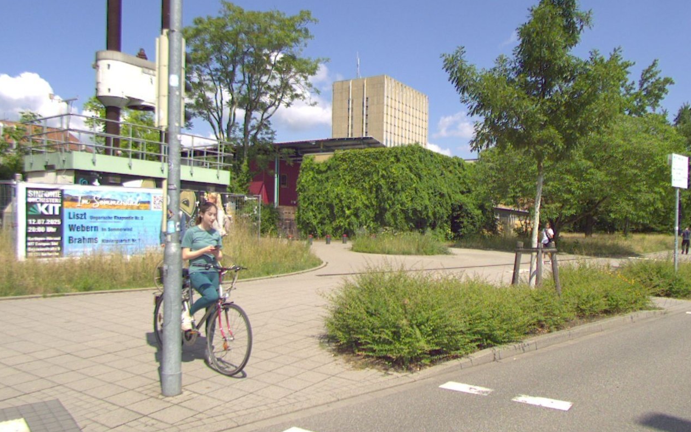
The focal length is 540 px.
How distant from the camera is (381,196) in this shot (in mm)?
33484

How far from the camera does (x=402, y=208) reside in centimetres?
3278

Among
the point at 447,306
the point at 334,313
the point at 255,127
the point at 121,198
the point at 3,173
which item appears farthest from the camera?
the point at 255,127

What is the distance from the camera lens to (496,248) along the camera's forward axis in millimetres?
28609

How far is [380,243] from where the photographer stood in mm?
23507

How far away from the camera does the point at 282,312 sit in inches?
336

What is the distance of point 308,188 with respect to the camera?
36.3 m

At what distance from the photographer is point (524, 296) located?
7.66m

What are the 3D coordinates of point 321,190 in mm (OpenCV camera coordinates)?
(-1545, -1623, 36122)

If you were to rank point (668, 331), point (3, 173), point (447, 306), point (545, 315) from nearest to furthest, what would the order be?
point (447, 306) → point (545, 315) → point (668, 331) → point (3, 173)

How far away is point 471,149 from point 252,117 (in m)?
36.0

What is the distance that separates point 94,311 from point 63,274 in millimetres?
2653

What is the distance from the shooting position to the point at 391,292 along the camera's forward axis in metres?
6.41

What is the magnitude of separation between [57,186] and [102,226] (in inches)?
49.1

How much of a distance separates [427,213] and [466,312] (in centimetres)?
2678

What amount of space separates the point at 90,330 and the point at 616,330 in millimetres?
7524

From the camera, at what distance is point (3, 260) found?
9971mm

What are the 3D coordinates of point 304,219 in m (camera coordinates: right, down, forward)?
(-2.69, 0.21, 36.37)

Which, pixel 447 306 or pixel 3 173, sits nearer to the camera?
pixel 447 306

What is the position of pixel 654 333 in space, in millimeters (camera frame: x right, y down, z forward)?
(4636, 1689, 7998)

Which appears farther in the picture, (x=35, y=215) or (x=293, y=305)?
(x=35, y=215)

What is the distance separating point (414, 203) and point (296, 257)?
58.9 feet
